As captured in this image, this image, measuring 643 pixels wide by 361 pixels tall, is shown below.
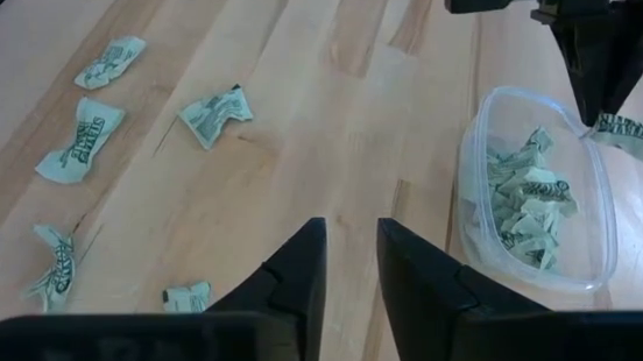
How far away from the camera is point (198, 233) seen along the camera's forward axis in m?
0.235

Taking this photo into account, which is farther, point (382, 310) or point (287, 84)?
point (287, 84)

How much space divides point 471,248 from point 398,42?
193 mm

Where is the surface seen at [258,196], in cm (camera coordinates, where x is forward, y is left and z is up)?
(25.3, 4.2, -1.0)

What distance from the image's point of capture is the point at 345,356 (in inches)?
8.79

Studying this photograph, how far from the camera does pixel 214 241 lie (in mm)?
235

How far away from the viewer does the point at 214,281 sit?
22.5cm

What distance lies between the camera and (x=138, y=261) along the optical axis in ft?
0.724

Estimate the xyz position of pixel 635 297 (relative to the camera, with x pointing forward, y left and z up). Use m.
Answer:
(0.283, -0.235, -0.088)

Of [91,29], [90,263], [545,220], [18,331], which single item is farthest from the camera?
[91,29]

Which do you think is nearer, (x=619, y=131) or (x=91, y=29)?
(x=619, y=131)

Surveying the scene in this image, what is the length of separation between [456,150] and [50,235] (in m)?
0.279

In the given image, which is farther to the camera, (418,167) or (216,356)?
(418,167)

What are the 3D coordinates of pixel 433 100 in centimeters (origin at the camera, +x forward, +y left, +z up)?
(32.2, -9.6, 6.8)

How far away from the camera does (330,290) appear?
0.237 metres

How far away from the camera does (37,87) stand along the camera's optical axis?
25.0 cm

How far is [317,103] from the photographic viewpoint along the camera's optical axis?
295 mm

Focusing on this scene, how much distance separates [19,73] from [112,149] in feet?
0.277

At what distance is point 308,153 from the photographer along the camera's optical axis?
0.274 metres

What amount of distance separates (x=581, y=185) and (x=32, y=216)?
1.310 ft

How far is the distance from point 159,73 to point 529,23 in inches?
14.63

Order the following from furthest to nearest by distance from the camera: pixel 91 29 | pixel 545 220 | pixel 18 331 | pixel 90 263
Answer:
pixel 91 29 > pixel 545 220 > pixel 90 263 > pixel 18 331

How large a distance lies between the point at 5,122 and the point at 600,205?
15.88 inches
